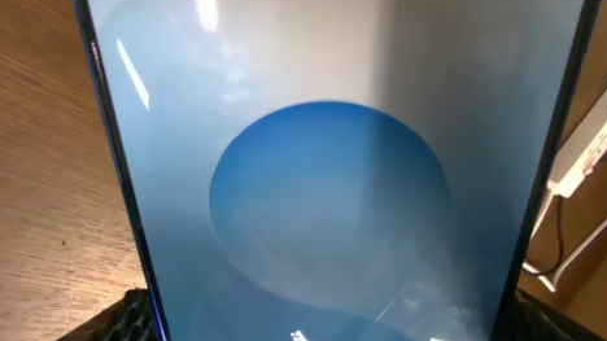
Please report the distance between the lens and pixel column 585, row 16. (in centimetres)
6.5 centimetres
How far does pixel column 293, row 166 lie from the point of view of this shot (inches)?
3.2 inches
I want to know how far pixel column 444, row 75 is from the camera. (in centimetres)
7.3 centimetres
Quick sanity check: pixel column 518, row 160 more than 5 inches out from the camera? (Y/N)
N
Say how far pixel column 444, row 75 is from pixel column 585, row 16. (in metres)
0.024 metres
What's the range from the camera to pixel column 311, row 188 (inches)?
3.3 inches
